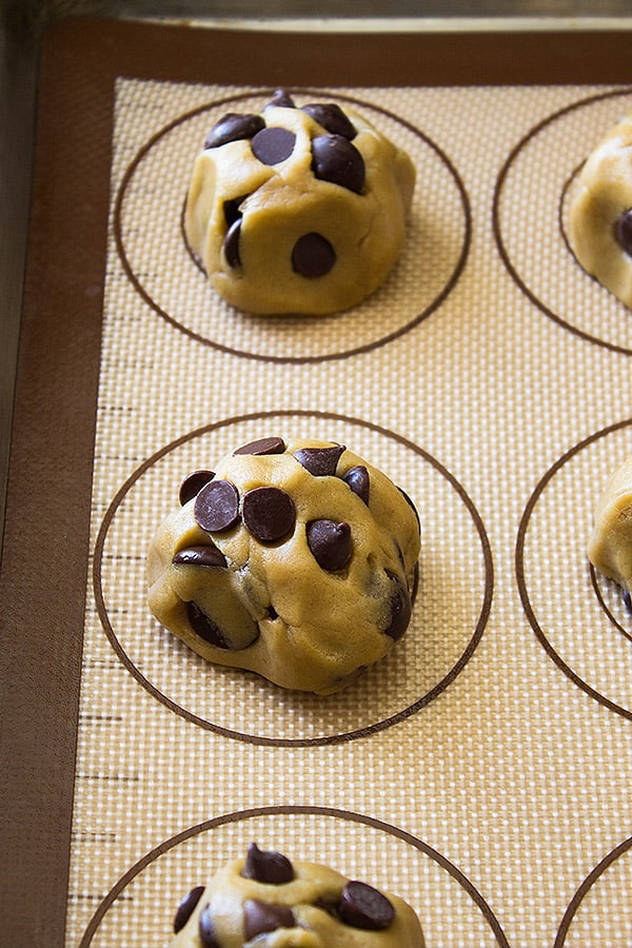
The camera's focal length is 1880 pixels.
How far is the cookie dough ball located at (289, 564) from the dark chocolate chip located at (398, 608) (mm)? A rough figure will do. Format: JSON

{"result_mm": 21}

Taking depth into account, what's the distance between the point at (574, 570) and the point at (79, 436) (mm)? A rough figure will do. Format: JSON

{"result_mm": 93}

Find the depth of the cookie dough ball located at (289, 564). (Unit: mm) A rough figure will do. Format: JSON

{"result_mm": 307}

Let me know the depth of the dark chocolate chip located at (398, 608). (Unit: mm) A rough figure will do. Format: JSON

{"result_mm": 314}

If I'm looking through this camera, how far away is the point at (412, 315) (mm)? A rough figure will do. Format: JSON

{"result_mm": 360}

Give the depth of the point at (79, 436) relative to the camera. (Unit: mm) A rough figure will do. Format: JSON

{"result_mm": 345}

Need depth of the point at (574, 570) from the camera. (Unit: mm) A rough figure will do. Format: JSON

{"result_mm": 334}

